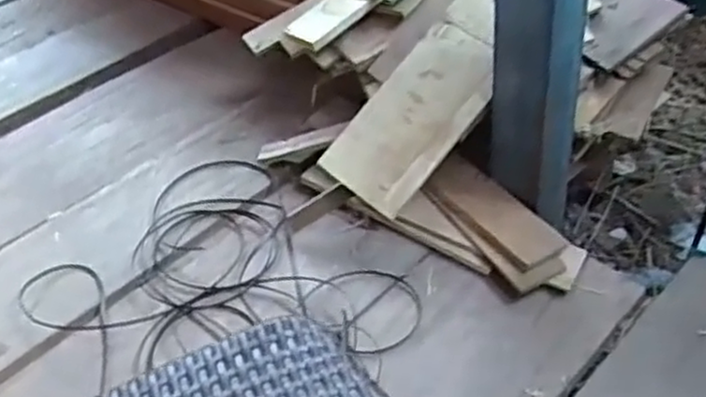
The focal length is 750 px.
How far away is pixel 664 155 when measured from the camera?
1.717 meters

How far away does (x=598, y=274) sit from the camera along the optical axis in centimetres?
120.7

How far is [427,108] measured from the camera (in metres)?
1.249

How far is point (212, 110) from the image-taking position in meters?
1.585

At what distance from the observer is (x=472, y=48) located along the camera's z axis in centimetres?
127.7

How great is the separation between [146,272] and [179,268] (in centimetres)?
5.4

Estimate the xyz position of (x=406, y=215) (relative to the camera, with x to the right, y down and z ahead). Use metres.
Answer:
(0.092, 0.029, 1.269)

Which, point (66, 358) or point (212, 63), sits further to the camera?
point (212, 63)

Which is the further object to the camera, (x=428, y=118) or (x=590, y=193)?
(x=590, y=193)

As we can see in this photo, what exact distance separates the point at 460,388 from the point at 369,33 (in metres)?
0.649

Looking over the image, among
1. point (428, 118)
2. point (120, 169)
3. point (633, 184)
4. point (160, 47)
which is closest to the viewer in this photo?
point (428, 118)

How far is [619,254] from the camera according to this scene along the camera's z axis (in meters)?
1.457

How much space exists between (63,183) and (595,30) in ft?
3.424

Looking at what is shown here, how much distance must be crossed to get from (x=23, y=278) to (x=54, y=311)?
94mm

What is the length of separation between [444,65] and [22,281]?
78.9 centimetres

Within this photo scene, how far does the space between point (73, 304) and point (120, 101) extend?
1.944ft

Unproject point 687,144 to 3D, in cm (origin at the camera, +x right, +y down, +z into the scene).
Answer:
(77.4, -12.5, 172.4)

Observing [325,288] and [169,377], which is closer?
[169,377]

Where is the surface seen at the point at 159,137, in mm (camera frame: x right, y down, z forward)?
(-394, -125, 1518)

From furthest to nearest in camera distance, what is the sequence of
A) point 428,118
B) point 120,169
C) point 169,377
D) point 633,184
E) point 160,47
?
point 160,47 → point 633,184 → point 120,169 → point 428,118 → point 169,377

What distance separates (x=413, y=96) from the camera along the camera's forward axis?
1.258m

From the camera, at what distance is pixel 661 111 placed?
1.814 m

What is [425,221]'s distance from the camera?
1257 mm
